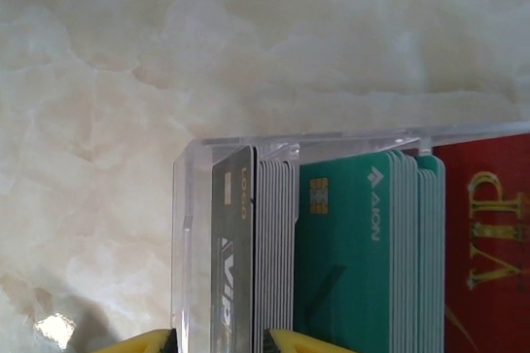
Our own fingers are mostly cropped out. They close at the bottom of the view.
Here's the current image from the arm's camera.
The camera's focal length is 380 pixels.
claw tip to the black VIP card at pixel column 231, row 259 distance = 3.5 cm
